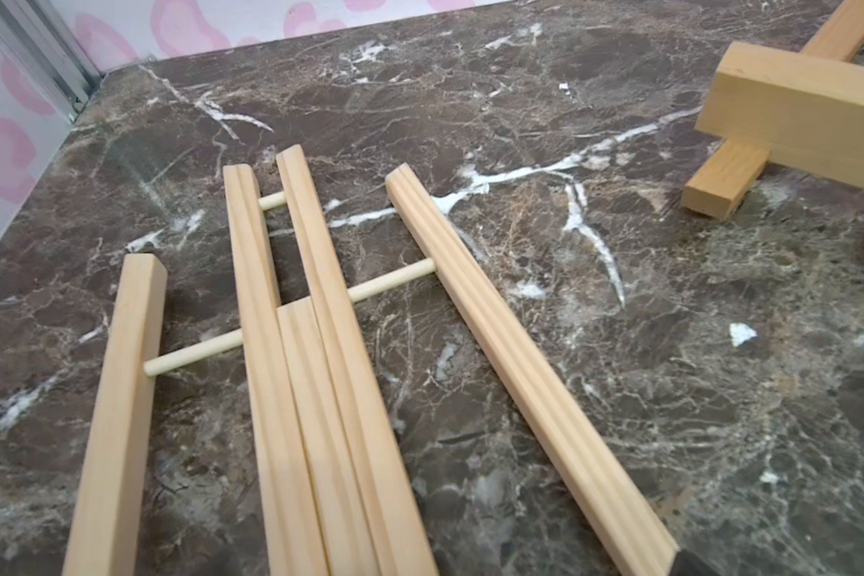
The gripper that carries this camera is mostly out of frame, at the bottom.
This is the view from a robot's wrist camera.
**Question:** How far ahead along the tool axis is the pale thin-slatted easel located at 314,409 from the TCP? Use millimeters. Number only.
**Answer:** 64

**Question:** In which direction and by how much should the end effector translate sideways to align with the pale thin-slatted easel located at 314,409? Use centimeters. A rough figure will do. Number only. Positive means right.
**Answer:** -5

